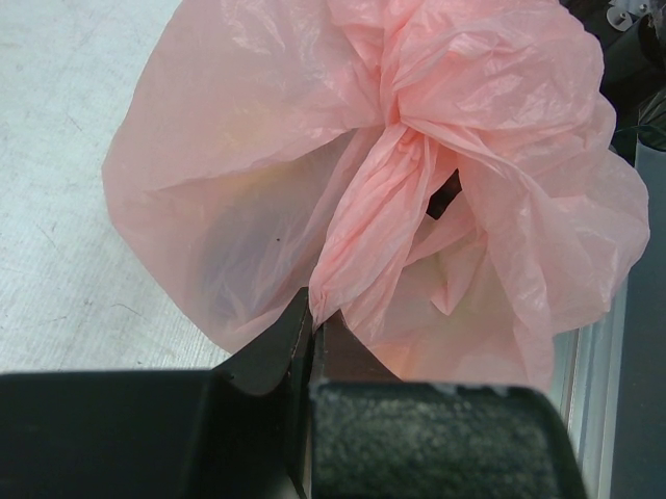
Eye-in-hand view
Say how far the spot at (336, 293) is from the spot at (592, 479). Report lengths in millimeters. 319 mm
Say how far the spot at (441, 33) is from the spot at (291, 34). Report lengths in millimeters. 55 mm
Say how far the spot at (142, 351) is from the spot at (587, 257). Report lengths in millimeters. 261 mm
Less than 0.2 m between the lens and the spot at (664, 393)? nope
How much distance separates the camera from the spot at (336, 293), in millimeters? 121 mm
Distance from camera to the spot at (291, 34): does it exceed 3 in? yep
